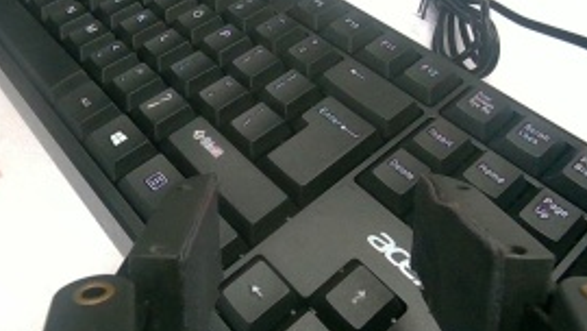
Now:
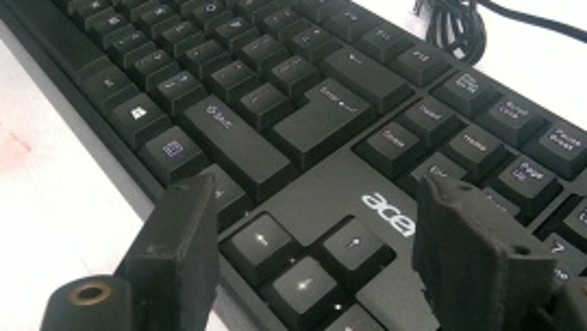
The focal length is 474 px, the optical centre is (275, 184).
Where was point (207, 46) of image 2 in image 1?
[194, 59]
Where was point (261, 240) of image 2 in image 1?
[257, 292]
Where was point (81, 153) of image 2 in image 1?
[57, 179]
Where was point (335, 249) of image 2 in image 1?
[339, 303]
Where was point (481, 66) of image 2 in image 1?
[495, 80]
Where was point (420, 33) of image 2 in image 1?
[426, 39]
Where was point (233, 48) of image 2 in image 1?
[223, 62]
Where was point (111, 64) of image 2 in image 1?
[89, 79]
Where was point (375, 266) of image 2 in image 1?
[383, 322]
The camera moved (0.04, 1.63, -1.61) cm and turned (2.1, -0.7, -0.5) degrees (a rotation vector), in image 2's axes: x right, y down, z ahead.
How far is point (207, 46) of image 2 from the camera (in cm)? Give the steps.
Match in image 1: (194, 59)
Lens distortion: small
Corrected for the turn = (194, 59) rotated by (-2.1, 0.7, 0.5) degrees = (202, 77)
Disparity in y = 77 - 46 = 31 px
Pixels from centre = 77 - 184 = -107 px
Depth = (focal length * move down - pixels from centre * move ahead) / disparity = (474 * 1.63 - (-107) * (-1.61)) / 31 = (772.62 - 172.27) / 31 = 600.35 / 31 = 19.4 cm
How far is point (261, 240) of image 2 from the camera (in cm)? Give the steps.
Match in image 1: (257, 292)
Lens distortion: small
Corrected for the turn = (257, 292) rotated by (-2.1, 0.7, 0.5) degrees = (262, 310)
Disparity in y = 310 - 240 = 70 px
Pixels from centre = 310 - 184 = 126 px
Depth = (focal length * move down - pixels from centre * move ahead) / disparity = (474 * 1.63 - 126 * (-1.61)) / 70 = (772.62 - (-202.86)) / 70 = 975.48 / 70 = 13.9 cm
